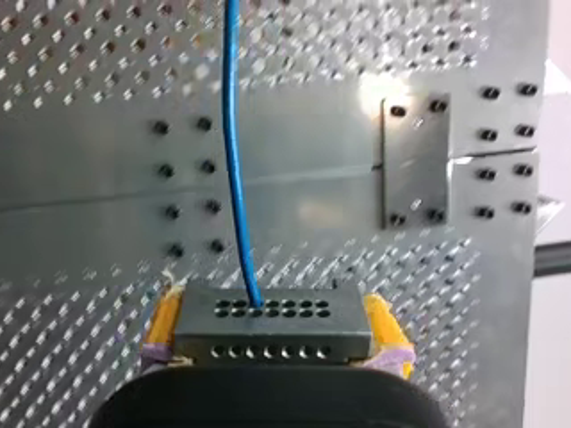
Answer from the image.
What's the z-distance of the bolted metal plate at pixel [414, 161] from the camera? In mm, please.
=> It's roughly 406 millimetres from the lens.
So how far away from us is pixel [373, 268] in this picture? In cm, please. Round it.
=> Its depth is about 43 centimetres.
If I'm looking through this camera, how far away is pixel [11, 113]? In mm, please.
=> Maybe 359 millimetres.
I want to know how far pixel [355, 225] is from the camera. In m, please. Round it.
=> Around 0.42 metres.
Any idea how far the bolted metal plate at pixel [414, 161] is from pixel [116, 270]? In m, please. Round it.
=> My estimate is 0.24 metres.
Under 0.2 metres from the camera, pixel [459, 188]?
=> No
